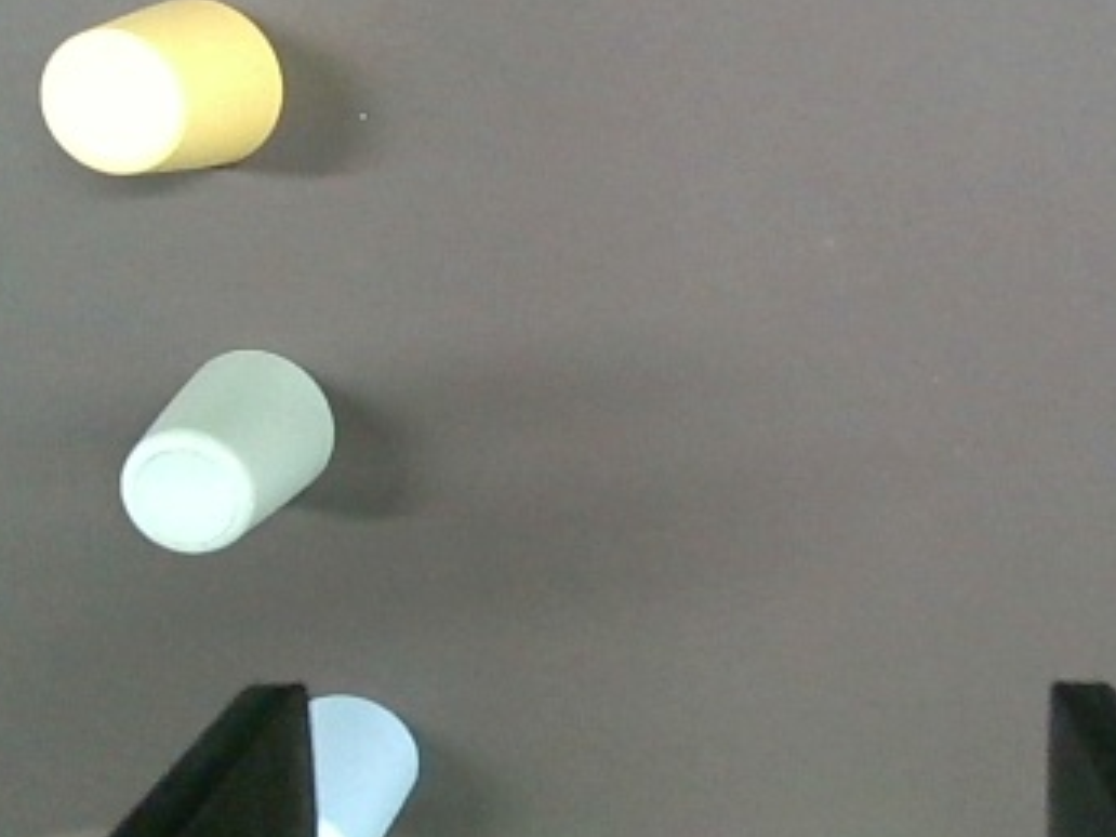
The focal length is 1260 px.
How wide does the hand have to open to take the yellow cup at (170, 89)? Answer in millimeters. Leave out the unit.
68
